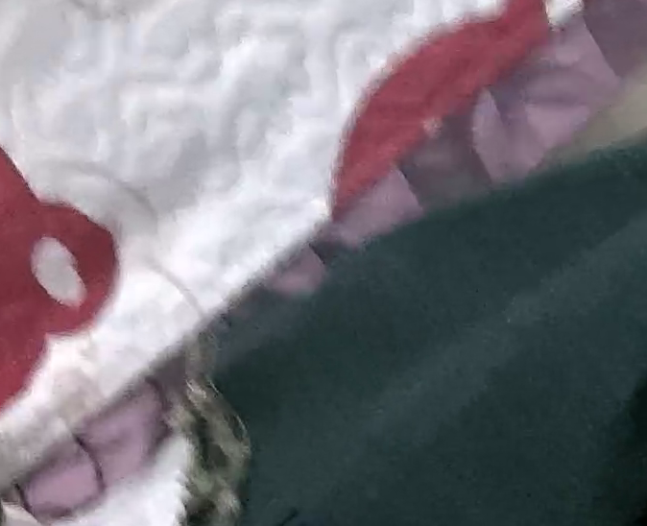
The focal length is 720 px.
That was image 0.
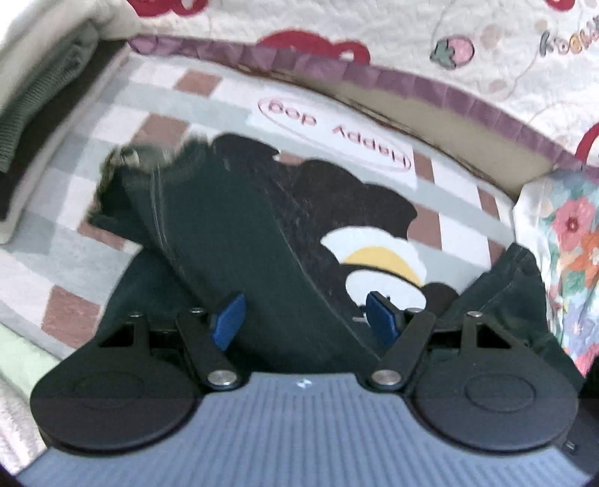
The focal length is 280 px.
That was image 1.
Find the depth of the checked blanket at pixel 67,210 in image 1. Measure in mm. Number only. 245
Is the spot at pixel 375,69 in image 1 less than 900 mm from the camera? yes
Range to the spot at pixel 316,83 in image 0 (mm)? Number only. 356
